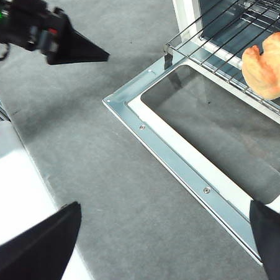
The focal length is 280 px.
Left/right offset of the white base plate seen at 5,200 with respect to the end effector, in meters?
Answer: For the white base plate seen at 5,200: 0.224m left.
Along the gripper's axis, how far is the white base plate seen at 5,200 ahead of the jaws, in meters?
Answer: 0.234m.
